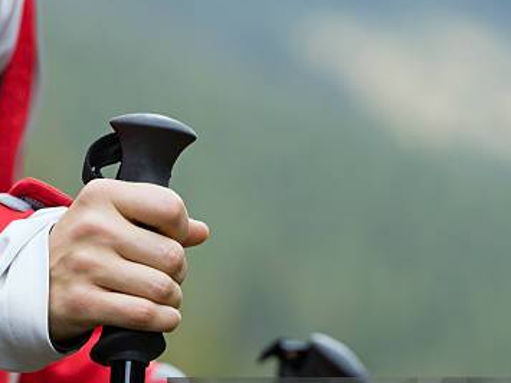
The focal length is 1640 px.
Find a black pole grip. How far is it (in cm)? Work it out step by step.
Pixel: (137, 166)
Endpoints: (125, 359), (143, 114)
Apparent size = sqrt((143 - 125)**2 + (359 - 114)**2) = 246 px
Physical size ~ 12.6 cm
Distance = focal length * physical size / apparent size = 1640 * 12.6 / 246 = 84.0 cm
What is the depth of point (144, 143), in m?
0.839
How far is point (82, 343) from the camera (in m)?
0.842
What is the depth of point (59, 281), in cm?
81.6
